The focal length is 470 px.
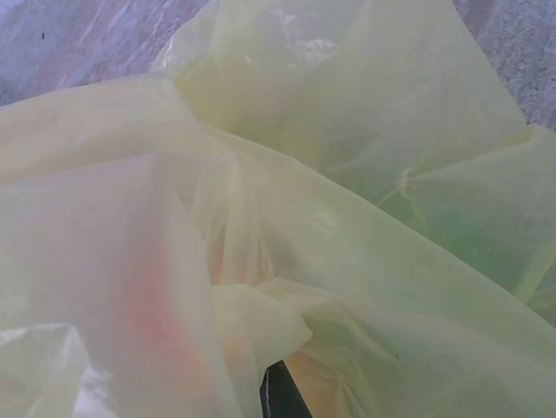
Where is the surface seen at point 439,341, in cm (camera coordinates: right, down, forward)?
(4.4, 3.6, 13.1)

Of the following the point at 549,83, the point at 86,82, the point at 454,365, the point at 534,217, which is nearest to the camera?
the point at 454,365

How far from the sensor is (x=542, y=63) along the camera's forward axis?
0.209m

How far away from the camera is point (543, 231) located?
0.581ft

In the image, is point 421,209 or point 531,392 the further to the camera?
point 421,209

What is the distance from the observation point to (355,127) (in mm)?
192

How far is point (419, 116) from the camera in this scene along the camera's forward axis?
7.51 inches

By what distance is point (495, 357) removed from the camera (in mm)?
138

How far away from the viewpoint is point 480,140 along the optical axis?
0.192 m

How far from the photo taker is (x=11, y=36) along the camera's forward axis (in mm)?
570

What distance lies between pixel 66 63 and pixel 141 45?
0.119 metres

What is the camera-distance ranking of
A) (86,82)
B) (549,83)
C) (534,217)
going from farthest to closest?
(86,82), (549,83), (534,217)

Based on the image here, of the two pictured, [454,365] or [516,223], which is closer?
[454,365]

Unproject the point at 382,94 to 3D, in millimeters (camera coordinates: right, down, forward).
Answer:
(41, -46, 191)

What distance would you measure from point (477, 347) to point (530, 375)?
0.020 metres

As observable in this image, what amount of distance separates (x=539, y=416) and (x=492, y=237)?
0.065m

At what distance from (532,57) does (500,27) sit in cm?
2.3

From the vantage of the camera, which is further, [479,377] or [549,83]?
[549,83]

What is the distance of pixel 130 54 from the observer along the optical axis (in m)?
0.397

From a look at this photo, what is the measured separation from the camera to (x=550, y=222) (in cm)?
17.7

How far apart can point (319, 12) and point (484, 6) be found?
9.3 cm

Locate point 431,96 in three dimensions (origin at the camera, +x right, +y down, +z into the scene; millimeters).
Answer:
(61, -45, 192)

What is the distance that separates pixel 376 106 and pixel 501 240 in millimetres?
69
